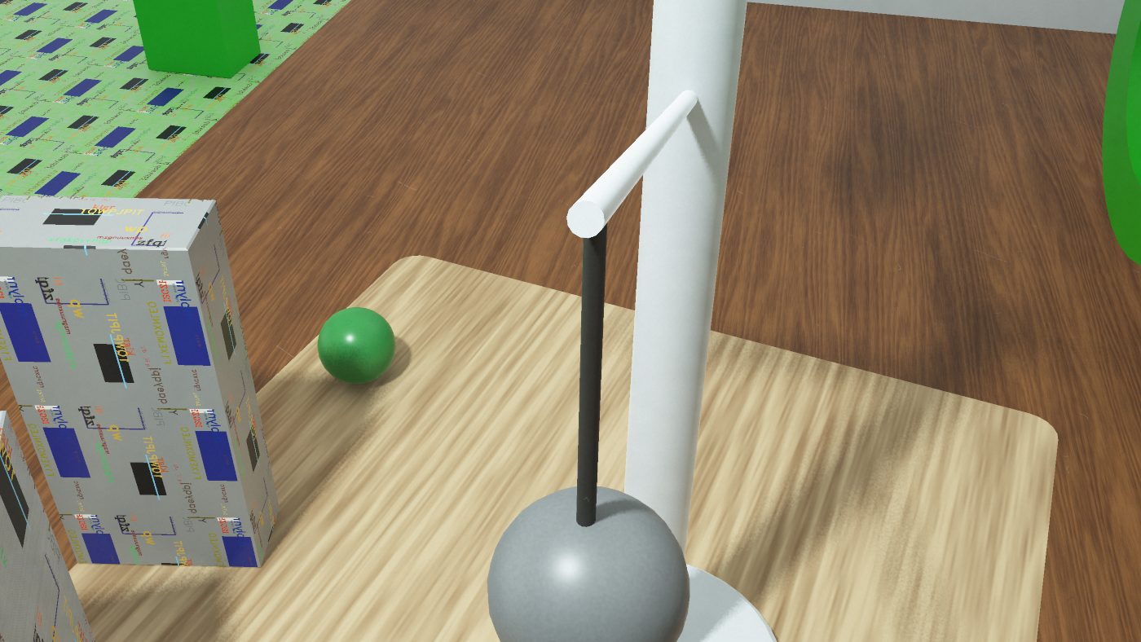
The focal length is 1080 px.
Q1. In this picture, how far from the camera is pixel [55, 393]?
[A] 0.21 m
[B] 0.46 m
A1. [B]

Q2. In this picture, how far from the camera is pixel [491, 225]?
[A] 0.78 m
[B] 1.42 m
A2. [A]

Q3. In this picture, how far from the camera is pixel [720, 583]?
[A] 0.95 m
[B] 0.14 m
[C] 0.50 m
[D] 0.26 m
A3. [C]

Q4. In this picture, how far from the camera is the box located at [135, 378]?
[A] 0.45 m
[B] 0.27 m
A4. [A]

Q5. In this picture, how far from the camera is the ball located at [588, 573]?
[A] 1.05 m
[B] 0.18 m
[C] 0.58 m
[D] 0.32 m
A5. [B]

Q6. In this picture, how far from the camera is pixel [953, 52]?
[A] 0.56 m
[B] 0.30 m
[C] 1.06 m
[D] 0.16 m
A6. [C]

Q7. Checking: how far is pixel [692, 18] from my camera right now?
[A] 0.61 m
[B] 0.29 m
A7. [B]

